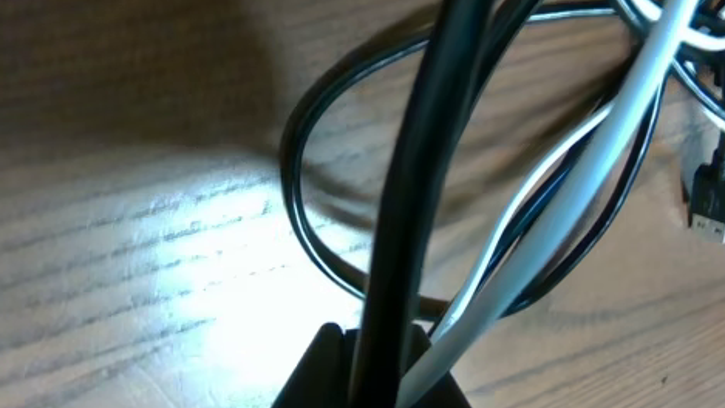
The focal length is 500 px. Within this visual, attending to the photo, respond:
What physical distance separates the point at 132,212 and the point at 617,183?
15.2 cm

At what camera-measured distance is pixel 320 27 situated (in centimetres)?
11.9

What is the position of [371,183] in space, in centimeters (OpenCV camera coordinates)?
(0.3, -0.6, 14.0)

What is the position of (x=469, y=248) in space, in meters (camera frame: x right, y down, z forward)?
(0.034, 0.014, 0.161)

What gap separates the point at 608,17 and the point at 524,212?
0.06 m

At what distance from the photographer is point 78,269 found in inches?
4.84

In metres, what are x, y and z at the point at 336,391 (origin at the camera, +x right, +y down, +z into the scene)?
(-0.004, 0.027, 0.074)

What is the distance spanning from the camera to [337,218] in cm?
14.1

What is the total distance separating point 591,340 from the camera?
0.20m

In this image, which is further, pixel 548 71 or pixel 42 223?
pixel 548 71

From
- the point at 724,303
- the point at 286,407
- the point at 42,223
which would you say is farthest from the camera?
the point at 724,303

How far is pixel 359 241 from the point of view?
146 mm

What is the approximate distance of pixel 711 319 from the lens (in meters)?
0.23

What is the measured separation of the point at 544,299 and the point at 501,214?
4.4cm

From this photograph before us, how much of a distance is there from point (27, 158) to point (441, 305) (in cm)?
12.1

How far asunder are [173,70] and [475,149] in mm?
85

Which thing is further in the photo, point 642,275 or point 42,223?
point 642,275

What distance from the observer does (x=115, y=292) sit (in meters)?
0.13

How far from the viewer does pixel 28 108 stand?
106mm

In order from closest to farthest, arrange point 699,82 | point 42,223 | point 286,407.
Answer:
point 286,407 → point 42,223 → point 699,82

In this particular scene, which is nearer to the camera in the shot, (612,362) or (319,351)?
(319,351)

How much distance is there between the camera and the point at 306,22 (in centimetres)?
11.7

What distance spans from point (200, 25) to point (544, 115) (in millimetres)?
101
